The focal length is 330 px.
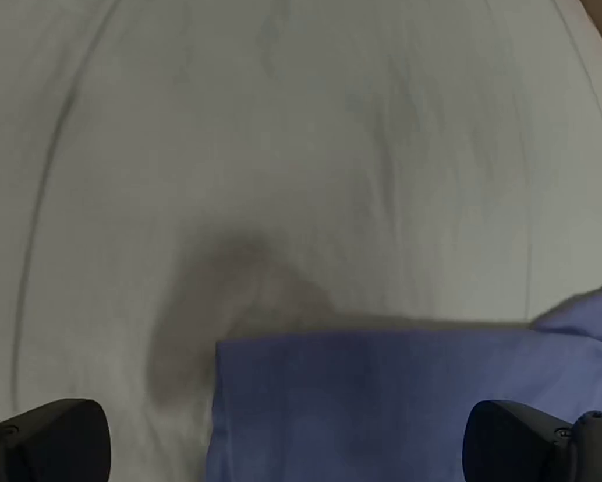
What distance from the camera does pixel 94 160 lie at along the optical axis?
0.388 feet

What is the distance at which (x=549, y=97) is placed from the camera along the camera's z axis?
23.8 centimetres

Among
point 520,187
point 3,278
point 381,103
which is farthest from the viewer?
point 520,187

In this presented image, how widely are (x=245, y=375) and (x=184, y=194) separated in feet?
0.247

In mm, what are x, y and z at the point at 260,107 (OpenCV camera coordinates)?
(-18, -62, 144)

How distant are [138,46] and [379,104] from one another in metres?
0.128

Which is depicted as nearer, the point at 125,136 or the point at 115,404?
the point at 115,404

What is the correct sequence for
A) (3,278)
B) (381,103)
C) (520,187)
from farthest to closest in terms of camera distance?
(520,187) → (381,103) → (3,278)

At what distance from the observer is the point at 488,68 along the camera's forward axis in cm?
20.9

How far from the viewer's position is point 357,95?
0.162 meters

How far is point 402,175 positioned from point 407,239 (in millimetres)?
32

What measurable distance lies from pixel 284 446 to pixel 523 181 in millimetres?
215

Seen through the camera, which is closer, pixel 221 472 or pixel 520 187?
pixel 221 472

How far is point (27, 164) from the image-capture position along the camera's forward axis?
109 millimetres

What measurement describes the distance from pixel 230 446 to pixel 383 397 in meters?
0.068

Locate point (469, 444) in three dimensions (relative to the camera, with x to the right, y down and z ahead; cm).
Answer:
(4.9, 5.8, 7.6)

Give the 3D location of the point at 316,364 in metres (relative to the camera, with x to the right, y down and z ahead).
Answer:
(0.006, 0.050, 0.127)

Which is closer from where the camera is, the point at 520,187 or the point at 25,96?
the point at 25,96

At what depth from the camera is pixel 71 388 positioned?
0.099 meters

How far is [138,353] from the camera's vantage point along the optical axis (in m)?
0.110

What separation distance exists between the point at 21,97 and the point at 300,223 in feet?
0.491

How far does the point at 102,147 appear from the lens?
0.120m

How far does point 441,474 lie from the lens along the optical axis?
0.435ft
